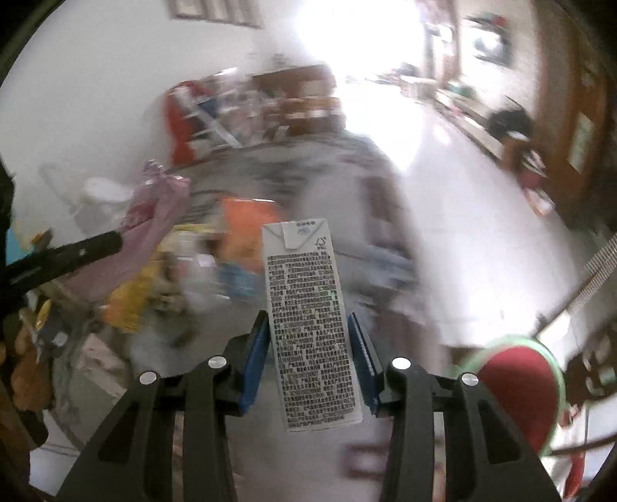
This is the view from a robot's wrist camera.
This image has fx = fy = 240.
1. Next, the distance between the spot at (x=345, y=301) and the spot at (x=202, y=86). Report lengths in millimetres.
1392 millimetres
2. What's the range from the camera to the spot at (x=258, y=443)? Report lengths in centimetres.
18.2 centimetres
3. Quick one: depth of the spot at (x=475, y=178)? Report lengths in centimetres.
161.1 centimetres
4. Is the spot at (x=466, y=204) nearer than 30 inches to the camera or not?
no
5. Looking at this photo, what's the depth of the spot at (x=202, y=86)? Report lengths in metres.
0.967 metres
